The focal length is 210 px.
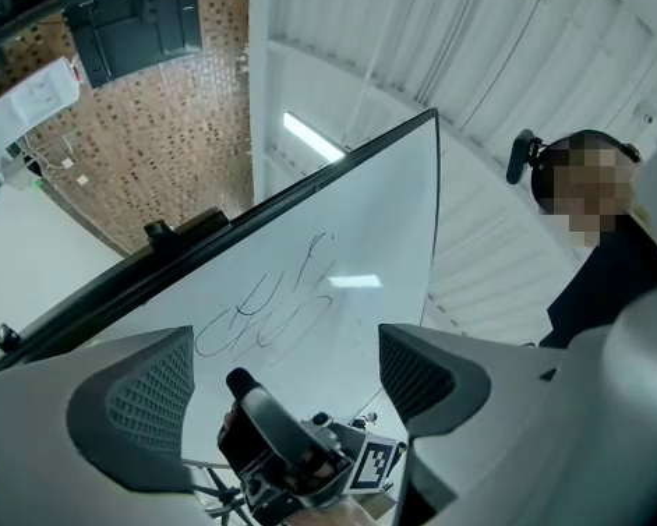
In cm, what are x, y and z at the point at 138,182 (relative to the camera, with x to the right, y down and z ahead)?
(-208.7, -82.0, 163.0)

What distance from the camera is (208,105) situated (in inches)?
63.33

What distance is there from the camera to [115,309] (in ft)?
0.419

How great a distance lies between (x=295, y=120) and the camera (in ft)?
5.826

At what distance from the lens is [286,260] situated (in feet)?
0.829

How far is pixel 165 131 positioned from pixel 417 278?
248.6 cm

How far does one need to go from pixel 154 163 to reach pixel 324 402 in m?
2.590

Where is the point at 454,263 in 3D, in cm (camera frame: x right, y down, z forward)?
(134.6, 3.8, 217.9)

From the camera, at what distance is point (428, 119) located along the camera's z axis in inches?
16.23

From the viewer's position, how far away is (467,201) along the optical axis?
5.431 ft

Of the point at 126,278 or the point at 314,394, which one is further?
the point at 314,394

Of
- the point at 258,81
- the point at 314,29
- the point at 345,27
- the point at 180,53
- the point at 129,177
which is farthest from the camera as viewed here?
the point at 258,81

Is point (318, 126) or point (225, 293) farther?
point (318, 126)

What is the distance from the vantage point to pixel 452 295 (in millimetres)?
2476

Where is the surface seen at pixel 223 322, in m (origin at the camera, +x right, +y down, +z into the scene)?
(-0.116, 0.073, 0.223)

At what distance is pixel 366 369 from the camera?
2.294 feet

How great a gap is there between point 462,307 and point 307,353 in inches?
107.16

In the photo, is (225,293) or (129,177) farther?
(129,177)

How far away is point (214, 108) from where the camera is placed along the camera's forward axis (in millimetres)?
1690

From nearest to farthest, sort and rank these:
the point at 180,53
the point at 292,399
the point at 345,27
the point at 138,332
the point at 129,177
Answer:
the point at 138,332
the point at 292,399
the point at 180,53
the point at 345,27
the point at 129,177

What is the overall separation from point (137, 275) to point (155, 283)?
2.0 centimetres

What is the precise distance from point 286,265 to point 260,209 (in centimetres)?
8.1

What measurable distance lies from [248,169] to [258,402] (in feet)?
11.472
